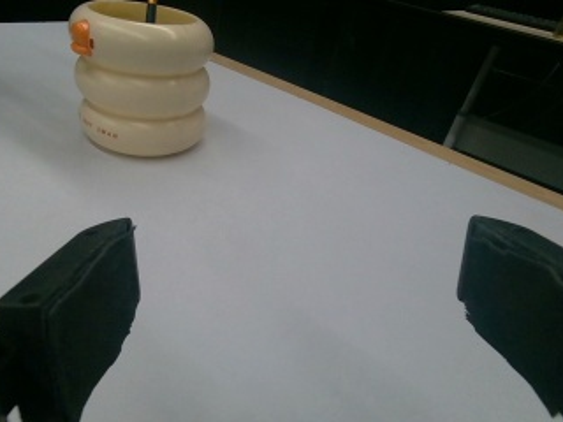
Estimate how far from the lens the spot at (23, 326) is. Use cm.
5.7 centimetres from the camera.

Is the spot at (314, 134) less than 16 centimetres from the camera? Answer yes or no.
no

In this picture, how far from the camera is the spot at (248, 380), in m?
About 0.169 metres.

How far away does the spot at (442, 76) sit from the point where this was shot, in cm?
Close to 155.8 centimetres.

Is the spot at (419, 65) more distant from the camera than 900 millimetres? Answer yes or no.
yes

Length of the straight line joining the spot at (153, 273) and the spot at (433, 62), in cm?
I'd say 161.6 centimetres.

